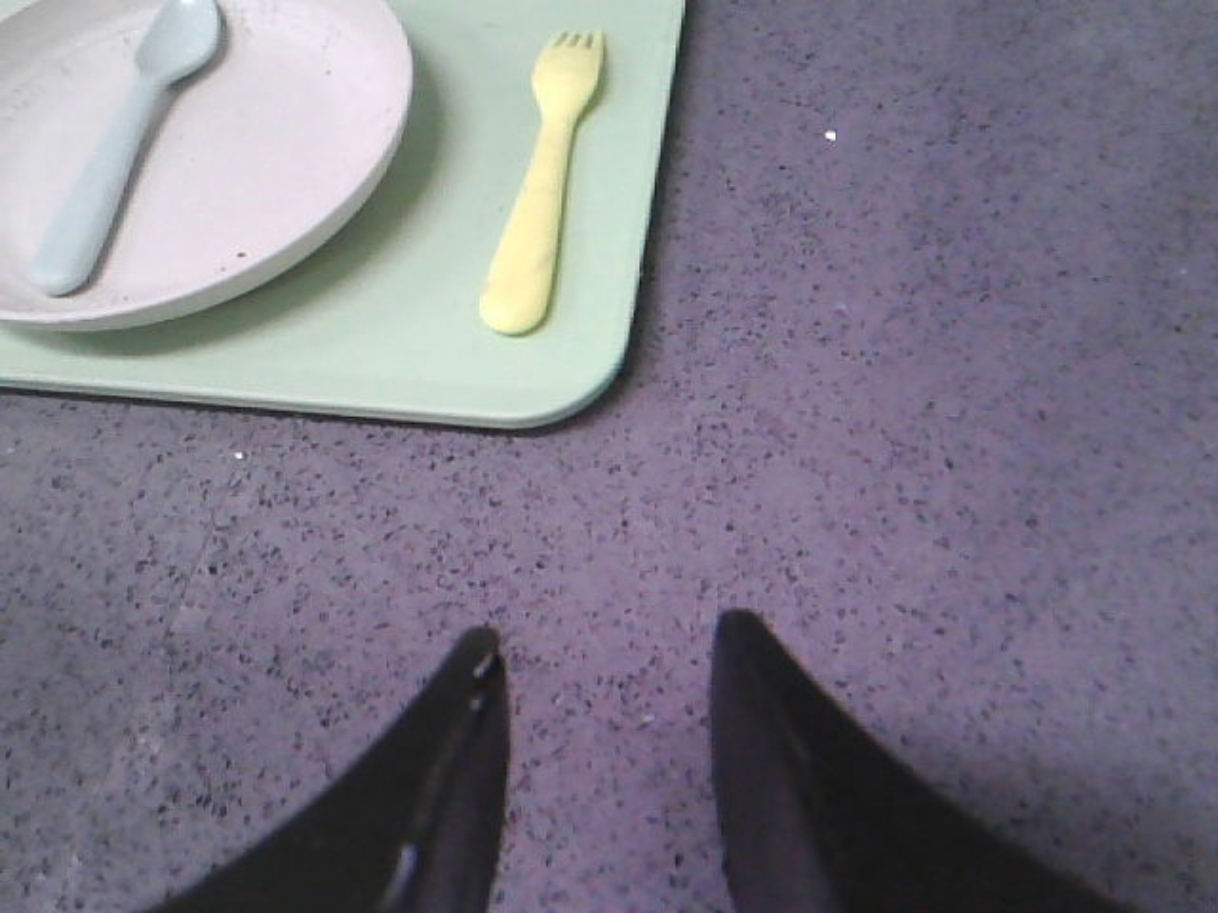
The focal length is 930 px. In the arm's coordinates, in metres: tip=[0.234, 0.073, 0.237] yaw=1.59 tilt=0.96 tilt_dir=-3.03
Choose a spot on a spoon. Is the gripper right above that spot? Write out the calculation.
Spoon: pixel (179, 42)
Going straight down, the gripper lands at: (700, 873)
Error right in the picture ≈ -0.190 m
Error up in the picture ≈ 0.313 m
Picture right, in the arm's axes = (cos(yaw), sin(yaw)) = (cos(1.59), sin(1.59)) = (-0.019, 1.000)
Picture up, in the arm's axes = (-sin(yaw), cos(yaw)) = (-1.000, -0.019)
Move = error right × picture right + error up × picture up = -0.190 × (-0.019, 1.000) + 0.313 × (-1.000, -0.019) = (-0.309, -0.196) m
Target = tip + move = (0.234, 0.073) + (-0.309, -0.196) = (-0.075, -0.123) m
Distance to move = √((-0.309)² + (-0.196)²) = 0.366 m
Lined up (within 0.02 m)? 0.366 ≥ 0.02, so no
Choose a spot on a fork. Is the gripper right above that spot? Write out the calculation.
Fork: pixel (514, 303)
Going straight down, the gripper lands at: (700, 873)
Error right in the picture ≈ -0.049 m
Error up in the picture ≈ 0.171 m
Picture right, in the arm's axes = (cos(yaw), sin(yaw)) = (cos(1.59), sin(1.59)) = (-0.019, 1.000)
Picture up, in the arm's axes = (-sin(yaw), cos(yaw)) = (-1.000, -0.019)
Move = error right × picture right + error up × picture up = -0.049 × (-0.019, 1.000) + 0.171 × (-1.000, -0.019) = (-0.170, -0.052) m
Target = tip + move = (0.234, 0.073) + (-0.170, -0.052) = (0.064, 0.021) m
Distance to move = √((-0.170)² + (-0.052)²) = 0.178 m
Lined up (within 0.02 m)? 0.178 ≥ 0.02, so no
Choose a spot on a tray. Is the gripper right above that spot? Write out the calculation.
Tray: pixel (370, 331)
Going straight down, the gripper lands at: (700, 873)
Error right in the picture ≈ -0.099 m
Error up in the picture ≈ 0.167 m
Picture right, in the arm's axes = (cos(yaw), sin(yaw)) = (cos(1.59), sin(1.59)) = (-0.019, 1.000)
Picture up, in the arm's axes = (-sin(yaw), cos(yaw)) = (-1.000, -0.019)
Move = error right × picture right + error up × picture up = -0.099 × (-0.019, 1.000) + 0.167 × (-1.000, -0.019) = (-0.165, -0.102) m
Target = tip + move = (0.234, 0.073) + (-0.165, -0.102) = (0.069, -0.029) m
Distance to move = √((-0.165)² + (-0.102)²) = 0.194 m
Lined up (within 0.02 m)? 0.194 ≥ 0.02, so no
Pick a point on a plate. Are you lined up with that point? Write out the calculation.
Plate: pixel (273, 147)
Going straight down, the gripper lands at: (700, 873)
Error right in the picture ≈ -0.147 m
Error up in the picture ≈ 0.259 m
Picture right, in the arm's axes = (cos(yaw), sin(yaw)) = (cos(1.59), sin(1.59)) = (-0.019, 1.000)
Picture up, in the arm's axes = (-sin(yaw), cos(yaw)) = (-1.000, -0.019)
Move = error right × picture right + error up × picture up = -0.147 × (-0.019, 1.000) + 0.259 × (-1.000, -0.019) = (-0.256, -0.152) m
Target = tip + move = (0.234, 0.073) + (-0.256, -0.152) = (-0.022, -0.079) m
Distance to move = √((-0.256)² + (-0.152)²) = 0.298 m
Lined up (within 0.02 m)? 0.298 ≥ 0.02, so no
